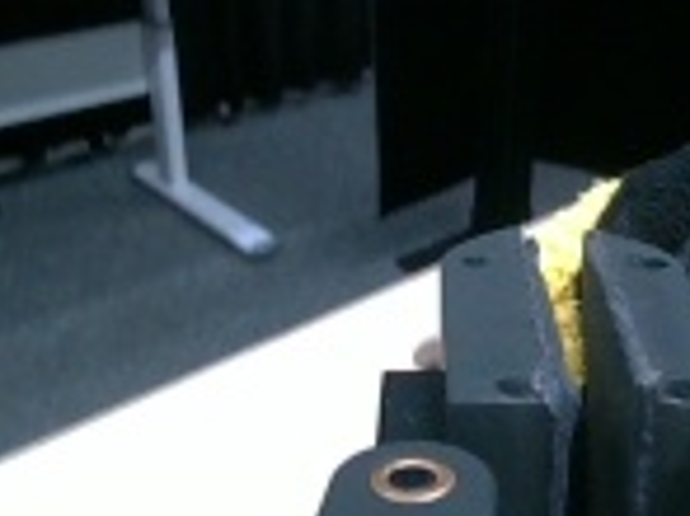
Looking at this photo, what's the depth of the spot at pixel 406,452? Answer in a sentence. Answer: The z-distance from the camera to the spot at pixel 406,452 is 2.9 inches.
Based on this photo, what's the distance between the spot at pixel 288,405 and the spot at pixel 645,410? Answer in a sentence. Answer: Measured in 3D, the distance from the spot at pixel 288,405 to the spot at pixel 645,410 is 19.2 inches.
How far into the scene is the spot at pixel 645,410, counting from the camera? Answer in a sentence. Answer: The camera's distance to the spot at pixel 645,410 comes out to 2.9 inches.
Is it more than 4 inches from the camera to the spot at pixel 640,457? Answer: nope
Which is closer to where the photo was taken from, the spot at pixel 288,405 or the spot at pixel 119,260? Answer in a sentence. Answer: Between the spot at pixel 288,405 and the spot at pixel 119,260, the one more in the foreground is the spot at pixel 288,405.
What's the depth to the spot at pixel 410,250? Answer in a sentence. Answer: From where the picture was taken, the spot at pixel 410,250 is about 87.8 inches away.
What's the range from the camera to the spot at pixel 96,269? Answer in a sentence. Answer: The camera's distance to the spot at pixel 96,269 comes out to 86.3 inches.
